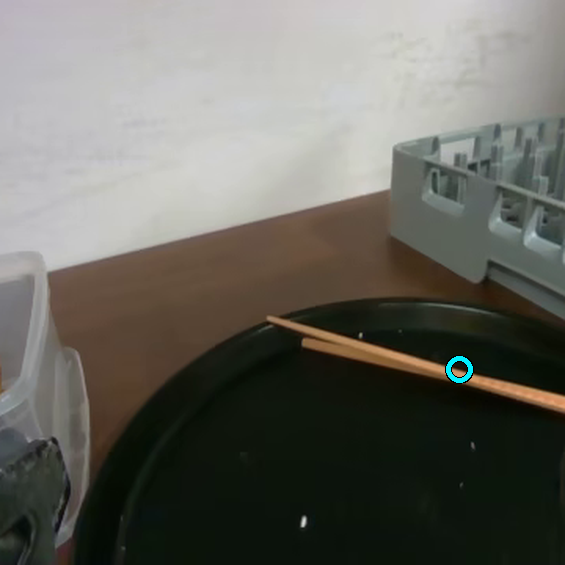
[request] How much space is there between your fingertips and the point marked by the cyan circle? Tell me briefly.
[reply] Estimated at 0.303 m.
